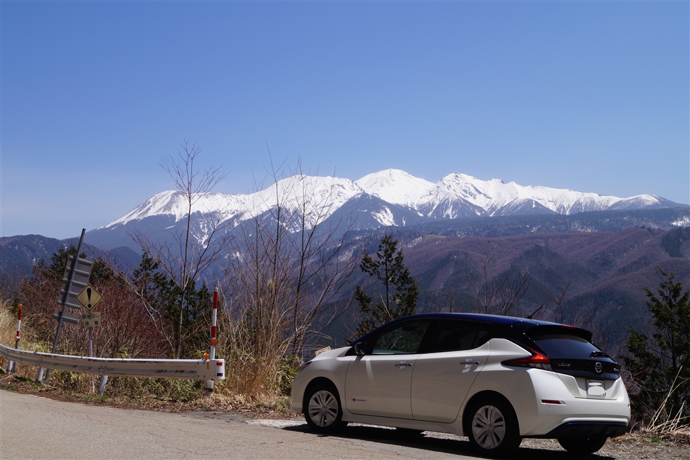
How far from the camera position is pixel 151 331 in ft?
69.5

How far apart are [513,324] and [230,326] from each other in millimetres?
6502

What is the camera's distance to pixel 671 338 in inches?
2002

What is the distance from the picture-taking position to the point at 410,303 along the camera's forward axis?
63.7 metres

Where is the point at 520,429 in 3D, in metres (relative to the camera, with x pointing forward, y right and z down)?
(6.43, 1.76, 2.00)

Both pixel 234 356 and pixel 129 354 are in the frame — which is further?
pixel 129 354

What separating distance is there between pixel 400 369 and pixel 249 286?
574cm

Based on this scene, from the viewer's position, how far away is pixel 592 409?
21.5 ft

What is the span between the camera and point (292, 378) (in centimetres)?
1198

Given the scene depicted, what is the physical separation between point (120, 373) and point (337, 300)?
20.6ft

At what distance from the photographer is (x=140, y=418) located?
374 inches

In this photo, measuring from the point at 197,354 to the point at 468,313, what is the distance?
7317 millimetres

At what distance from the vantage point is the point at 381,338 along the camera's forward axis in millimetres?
8211

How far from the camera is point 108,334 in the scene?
715 inches

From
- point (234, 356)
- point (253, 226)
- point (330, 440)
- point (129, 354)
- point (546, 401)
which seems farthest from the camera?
point (129, 354)

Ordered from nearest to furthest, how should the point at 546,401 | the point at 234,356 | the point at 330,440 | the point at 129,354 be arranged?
the point at 546,401
the point at 330,440
the point at 234,356
the point at 129,354

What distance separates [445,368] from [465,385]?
13.5 inches

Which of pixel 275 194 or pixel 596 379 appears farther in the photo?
pixel 275 194

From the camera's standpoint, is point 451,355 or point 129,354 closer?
point 451,355

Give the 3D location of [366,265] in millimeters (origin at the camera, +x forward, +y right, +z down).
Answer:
(67000, 2292, 3702)

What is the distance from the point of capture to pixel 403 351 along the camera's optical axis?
7.81 m

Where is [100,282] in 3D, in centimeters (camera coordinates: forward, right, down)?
(3828, -1461, 316)

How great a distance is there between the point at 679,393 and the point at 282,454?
1667 cm
